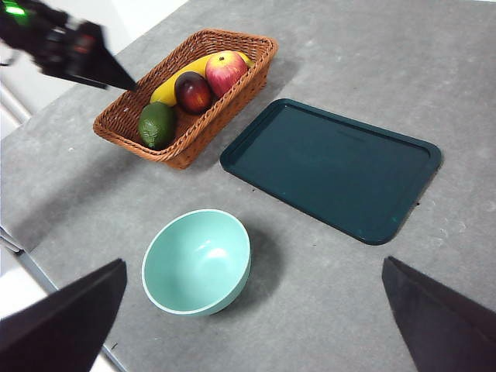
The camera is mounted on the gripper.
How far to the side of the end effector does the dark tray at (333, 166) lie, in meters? right 0.106
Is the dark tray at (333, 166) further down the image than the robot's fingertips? no
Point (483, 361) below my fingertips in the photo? yes
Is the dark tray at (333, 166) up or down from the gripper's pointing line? down
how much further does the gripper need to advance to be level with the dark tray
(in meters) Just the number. 0.339
